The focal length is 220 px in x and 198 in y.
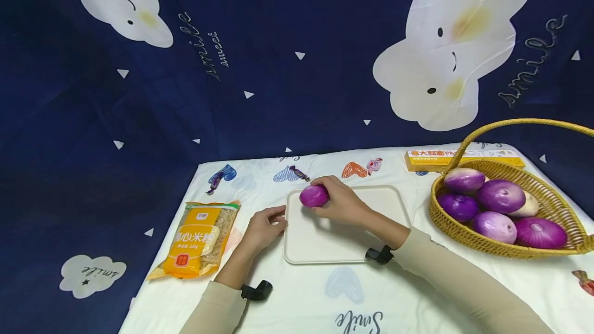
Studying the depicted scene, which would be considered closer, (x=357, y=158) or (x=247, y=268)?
(x=247, y=268)

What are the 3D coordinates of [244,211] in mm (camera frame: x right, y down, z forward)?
(-160, 134, 591)

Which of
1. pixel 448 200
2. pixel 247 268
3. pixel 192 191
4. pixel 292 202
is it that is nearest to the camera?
pixel 247 268

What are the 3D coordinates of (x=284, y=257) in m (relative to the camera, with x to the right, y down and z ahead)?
(-0.040, 0.225, 0.488)

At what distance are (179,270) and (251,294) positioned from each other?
18.0 cm

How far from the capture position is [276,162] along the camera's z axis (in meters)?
0.71

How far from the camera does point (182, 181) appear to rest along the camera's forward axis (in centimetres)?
65.0

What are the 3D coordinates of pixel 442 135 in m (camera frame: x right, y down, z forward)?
(0.428, -0.108, 0.667)

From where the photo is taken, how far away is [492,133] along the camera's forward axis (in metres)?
0.71

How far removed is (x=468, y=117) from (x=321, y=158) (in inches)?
16.72

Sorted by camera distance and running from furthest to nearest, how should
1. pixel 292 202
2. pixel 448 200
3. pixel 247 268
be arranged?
pixel 292 202
pixel 448 200
pixel 247 268

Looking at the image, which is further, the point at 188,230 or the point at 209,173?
the point at 209,173

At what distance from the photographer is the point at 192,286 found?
458 mm

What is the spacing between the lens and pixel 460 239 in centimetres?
46.5

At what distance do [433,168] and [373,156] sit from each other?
17.0 cm

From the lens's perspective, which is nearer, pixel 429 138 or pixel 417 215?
pixel 417 215

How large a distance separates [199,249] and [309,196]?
275mm

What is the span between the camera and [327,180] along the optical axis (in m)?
0.47

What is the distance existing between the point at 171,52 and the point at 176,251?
0.48 meters

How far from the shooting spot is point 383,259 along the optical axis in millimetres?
416

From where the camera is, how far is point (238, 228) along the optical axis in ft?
1.84

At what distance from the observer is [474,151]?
618 mm

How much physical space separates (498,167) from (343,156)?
0.39 meters
